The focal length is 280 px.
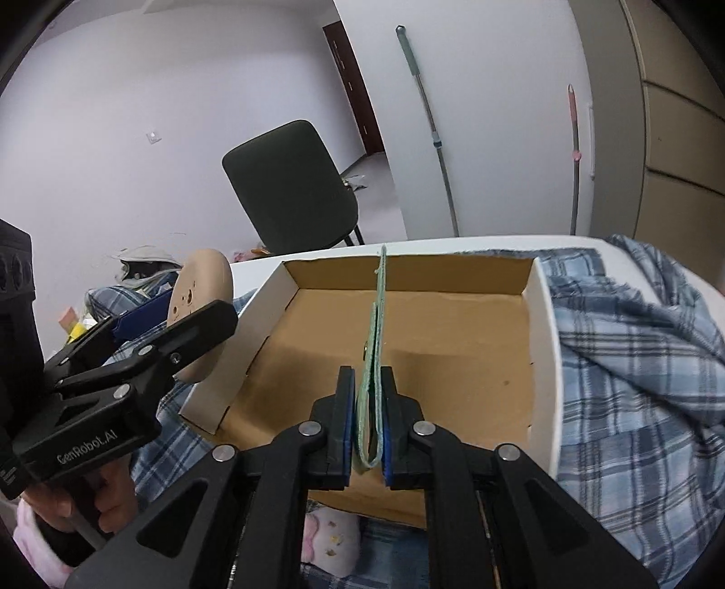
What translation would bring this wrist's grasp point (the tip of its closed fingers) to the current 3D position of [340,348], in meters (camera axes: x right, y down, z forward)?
(-0.018, 0.002, 0.099)

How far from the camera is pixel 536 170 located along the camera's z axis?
36.09 inches

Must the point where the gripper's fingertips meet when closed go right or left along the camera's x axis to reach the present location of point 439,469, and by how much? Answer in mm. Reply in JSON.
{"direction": "right", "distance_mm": 19}

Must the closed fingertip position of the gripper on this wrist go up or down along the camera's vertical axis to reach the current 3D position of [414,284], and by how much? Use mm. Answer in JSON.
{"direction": "up", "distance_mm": 53}

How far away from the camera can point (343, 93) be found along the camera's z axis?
3.056 meters

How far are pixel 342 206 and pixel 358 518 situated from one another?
1.100m

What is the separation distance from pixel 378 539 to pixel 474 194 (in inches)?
50.99

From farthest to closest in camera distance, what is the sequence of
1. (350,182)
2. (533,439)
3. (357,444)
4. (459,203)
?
(350,182)
(459,203)
(533,439)
(357,444)

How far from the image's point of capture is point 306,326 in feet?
0.849

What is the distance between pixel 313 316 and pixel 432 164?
1107 mm

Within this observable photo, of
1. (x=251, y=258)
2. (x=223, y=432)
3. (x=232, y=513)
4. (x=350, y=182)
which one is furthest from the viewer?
(x=350, y=182)

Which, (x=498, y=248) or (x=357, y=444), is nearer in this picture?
(x=357, y=444)

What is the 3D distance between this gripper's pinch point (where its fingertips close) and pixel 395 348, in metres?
0.087

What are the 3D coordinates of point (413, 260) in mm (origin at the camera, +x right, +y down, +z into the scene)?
(43, -35, 225)

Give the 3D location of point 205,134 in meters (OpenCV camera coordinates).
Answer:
(-1.115, -1.204, 1.494)

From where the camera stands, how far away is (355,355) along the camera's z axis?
0.219m

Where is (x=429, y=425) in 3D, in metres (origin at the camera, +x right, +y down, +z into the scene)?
(0.022, 0.039, 0.079)

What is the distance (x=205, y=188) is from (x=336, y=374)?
1953mm

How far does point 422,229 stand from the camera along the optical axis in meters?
1.386

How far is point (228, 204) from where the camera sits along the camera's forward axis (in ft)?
5.961

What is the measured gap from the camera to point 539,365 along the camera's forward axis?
14.6cm

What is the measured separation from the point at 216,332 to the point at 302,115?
3.082 m

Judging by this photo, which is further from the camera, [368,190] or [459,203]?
[368,190]

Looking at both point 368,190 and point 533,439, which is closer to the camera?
point 533,439

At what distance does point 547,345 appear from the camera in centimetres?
13.8

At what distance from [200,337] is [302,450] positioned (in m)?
0.069

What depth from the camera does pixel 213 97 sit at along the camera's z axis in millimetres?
1457
